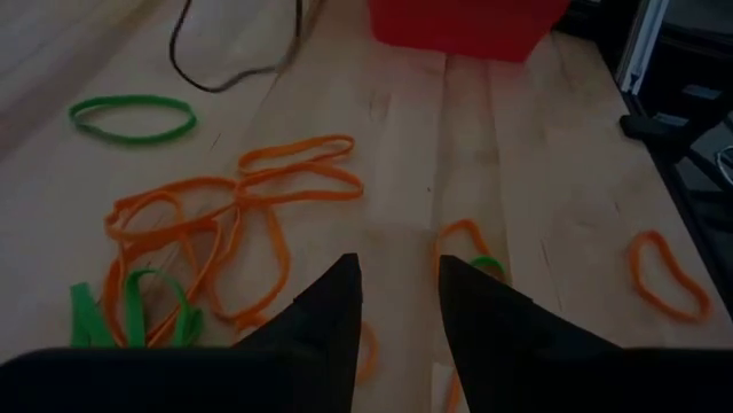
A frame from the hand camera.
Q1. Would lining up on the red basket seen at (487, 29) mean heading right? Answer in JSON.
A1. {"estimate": true}

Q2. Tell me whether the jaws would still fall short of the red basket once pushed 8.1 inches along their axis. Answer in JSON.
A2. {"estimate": true}

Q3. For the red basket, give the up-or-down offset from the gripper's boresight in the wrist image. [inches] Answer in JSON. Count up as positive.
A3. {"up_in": 3.8}

